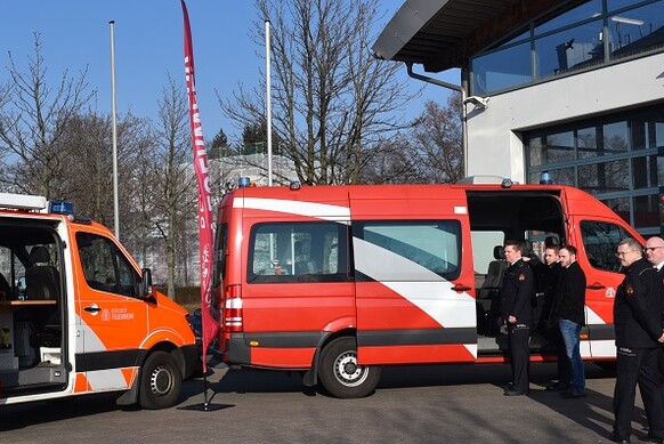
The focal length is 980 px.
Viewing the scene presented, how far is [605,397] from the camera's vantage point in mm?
11828

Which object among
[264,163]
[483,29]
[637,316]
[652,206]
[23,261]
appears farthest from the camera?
[264,163]

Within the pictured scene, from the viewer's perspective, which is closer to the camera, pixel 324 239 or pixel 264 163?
pixel 324 239

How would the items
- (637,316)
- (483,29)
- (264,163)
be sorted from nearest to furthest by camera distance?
(637,316) → (483,29) → (264,163)

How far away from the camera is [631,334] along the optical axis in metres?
8.84

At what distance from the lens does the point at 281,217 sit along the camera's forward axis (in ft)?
38.8

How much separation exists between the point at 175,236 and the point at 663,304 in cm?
3212

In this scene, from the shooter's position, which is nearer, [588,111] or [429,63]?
[588,111]

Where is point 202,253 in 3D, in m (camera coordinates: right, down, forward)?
(-1.47, 0.36, 11.01)

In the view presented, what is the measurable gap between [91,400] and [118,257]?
2567mm

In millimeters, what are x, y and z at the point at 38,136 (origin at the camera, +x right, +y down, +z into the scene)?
(-7967, -2329, 25967)

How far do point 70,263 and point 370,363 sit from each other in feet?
12.7

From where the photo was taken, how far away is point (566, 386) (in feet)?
40.7

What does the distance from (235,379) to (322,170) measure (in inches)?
376

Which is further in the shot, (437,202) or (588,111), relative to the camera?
(588,111)

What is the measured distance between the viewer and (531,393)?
1238cm

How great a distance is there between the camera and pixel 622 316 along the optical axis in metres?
8.93

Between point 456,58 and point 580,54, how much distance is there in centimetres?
365

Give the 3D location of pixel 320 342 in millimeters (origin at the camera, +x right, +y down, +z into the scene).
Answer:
(-147, 1450, 11706)

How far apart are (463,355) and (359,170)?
12.9 meters

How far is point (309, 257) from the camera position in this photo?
1183 cm

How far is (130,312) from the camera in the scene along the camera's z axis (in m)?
10.9

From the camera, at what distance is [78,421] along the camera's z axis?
35.2 ft
